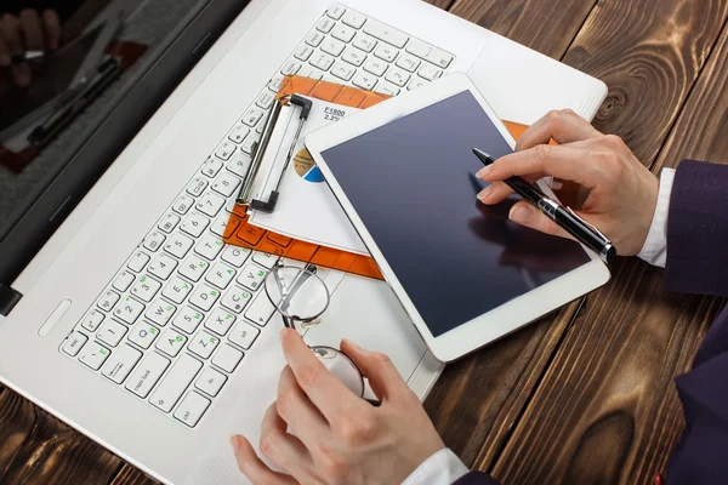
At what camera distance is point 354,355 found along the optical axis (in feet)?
1.87

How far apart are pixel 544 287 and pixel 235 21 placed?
46 centimetres

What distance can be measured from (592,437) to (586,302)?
13cm

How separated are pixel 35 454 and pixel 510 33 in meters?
0.69

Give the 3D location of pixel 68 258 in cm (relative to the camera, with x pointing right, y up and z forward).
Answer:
(-29, -2, 65)

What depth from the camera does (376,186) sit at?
0.65 m

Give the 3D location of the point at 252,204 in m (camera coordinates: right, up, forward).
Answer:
(-0.11, 0.04, 0.65)

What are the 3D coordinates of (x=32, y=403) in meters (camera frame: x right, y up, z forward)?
(-0.32, -0.16, 0.65)

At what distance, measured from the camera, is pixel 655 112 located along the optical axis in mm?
765

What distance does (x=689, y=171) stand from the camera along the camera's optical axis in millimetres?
640

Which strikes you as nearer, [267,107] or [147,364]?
[147,364]

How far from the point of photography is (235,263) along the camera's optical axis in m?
0.65

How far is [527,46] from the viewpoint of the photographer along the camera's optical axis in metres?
0.80

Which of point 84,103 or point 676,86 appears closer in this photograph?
point 84,103

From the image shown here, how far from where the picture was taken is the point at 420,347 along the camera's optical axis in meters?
0.62

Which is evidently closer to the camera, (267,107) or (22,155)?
(22,155)

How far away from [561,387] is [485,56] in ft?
1.23

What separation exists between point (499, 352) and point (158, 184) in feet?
1.25

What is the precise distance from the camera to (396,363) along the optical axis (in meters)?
0.61

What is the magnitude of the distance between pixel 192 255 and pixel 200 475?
206 millimetres

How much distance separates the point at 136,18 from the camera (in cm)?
67
